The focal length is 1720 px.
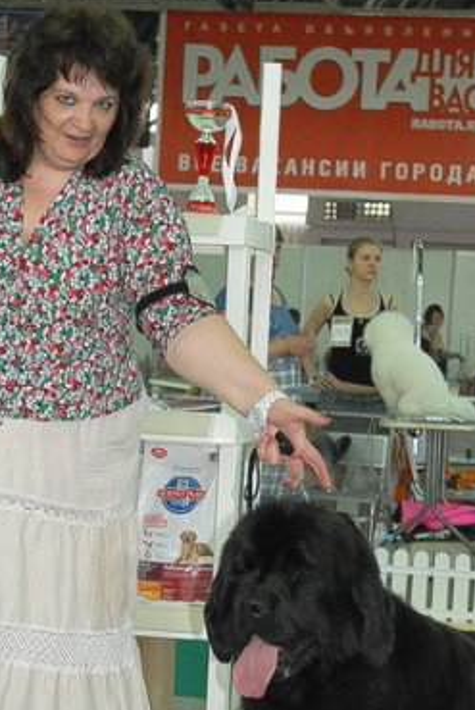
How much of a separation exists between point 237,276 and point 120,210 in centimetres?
97

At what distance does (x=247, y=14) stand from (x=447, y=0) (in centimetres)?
749

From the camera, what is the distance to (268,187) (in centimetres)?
400

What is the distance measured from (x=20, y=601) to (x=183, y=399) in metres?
1.23

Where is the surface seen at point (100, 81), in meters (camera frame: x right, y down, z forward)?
(-0.22, -0.44, 2.79)

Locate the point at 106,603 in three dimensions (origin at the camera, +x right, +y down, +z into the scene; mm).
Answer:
(-227, 431, 2960)

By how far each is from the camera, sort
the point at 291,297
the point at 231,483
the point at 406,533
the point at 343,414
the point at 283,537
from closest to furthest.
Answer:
the point at 283,537, the point at 231,483, the point at 406,533, the point at 343,414, the point at 291,297

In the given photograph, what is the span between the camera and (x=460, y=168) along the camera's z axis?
43.5ft

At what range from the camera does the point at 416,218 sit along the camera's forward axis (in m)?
23.8

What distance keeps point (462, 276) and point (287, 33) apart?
4.69 meters

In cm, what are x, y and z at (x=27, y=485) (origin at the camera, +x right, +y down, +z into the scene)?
(-35, 22, 285)

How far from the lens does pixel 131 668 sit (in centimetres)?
303

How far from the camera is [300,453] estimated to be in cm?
255

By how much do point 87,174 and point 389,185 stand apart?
1072 centimetres

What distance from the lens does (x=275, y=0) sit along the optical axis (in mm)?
21055

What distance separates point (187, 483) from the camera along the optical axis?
3.87 metres

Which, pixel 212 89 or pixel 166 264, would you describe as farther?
pixel 212 89

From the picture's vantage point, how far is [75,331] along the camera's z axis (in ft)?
9.24

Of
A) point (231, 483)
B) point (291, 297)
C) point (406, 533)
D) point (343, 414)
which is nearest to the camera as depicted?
point (231, 483)

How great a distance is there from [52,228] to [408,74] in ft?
36.1

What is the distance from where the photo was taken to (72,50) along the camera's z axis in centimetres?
277

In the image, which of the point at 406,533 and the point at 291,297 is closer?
the point at 406,533
